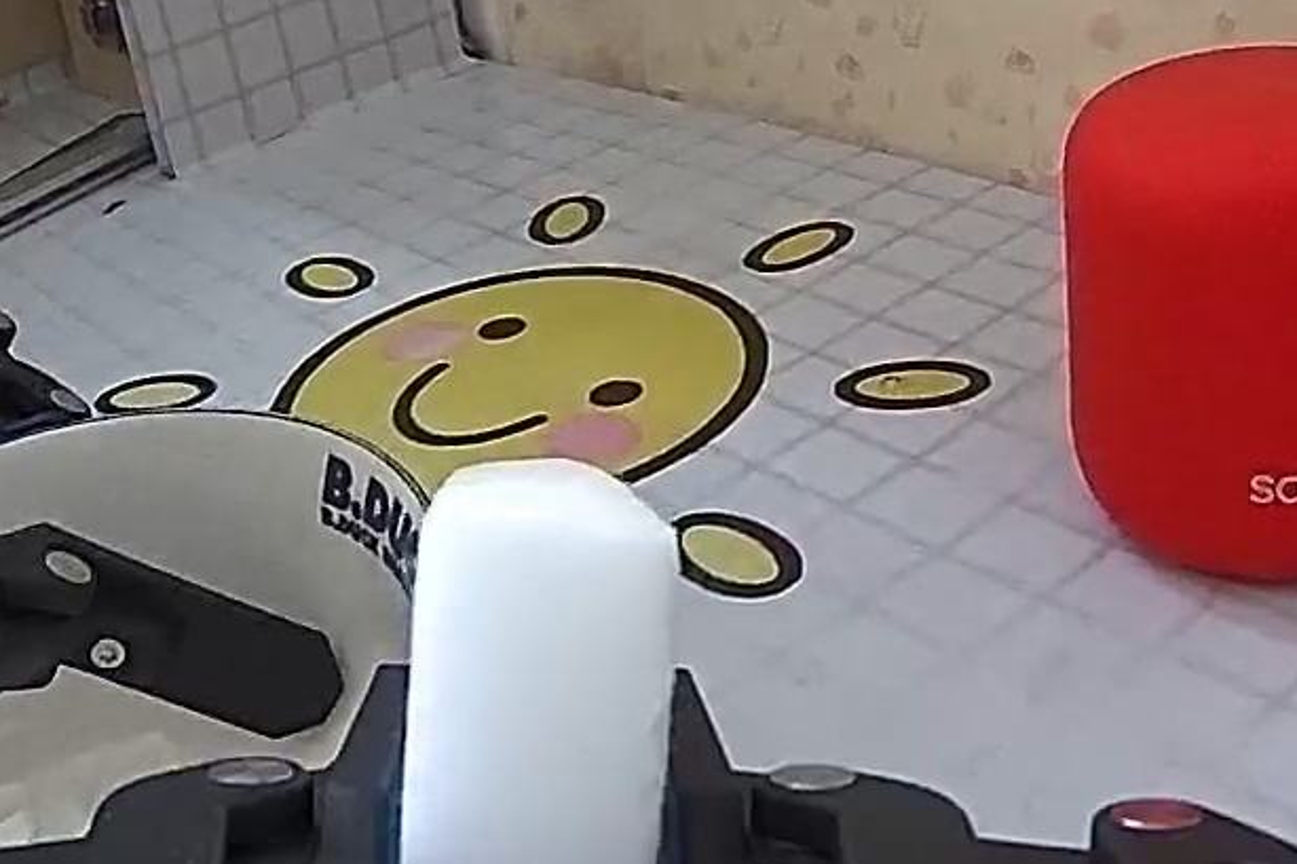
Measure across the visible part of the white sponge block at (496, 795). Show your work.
Real size: about 1.6 cm
Edge pixels: (406, 791), (660, 803)
Size in the image = sqrt((660 - 406)^2 + (803 - 791)^2) = 254 px
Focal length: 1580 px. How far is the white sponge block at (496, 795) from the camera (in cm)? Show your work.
Distance = focal length * real size / size in the image = 1580 * 1.6 / 254 = 10.0 cm
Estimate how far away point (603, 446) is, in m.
0.347
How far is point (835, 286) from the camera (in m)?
0.398
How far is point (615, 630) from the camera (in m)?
0.099
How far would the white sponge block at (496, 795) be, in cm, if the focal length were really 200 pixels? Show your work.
Distance = focal length * real size / size in the image = 200 * 1.6 / 254 = 1.3 cm
